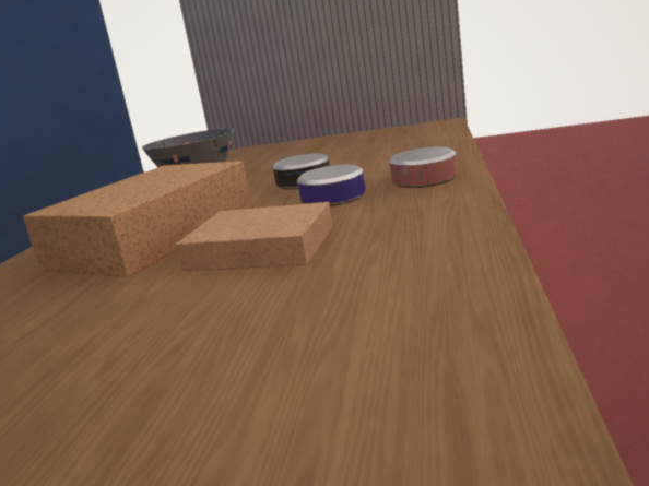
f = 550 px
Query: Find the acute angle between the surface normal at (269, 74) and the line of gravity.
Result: 90°
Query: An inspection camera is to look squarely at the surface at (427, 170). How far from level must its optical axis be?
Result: 0°
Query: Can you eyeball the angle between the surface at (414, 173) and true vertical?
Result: 0°
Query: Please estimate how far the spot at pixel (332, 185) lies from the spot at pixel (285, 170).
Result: 5.6 in
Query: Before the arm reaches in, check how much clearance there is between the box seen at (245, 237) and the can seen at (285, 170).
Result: 7.2 in
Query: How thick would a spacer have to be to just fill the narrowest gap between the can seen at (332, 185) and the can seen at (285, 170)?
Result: 1.7 in
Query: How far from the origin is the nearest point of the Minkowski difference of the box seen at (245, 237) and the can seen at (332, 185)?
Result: 3.0 in
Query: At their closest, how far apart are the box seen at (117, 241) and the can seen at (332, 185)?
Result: 2.6 in
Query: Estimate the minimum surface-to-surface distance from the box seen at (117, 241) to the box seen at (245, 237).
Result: 1.1 in
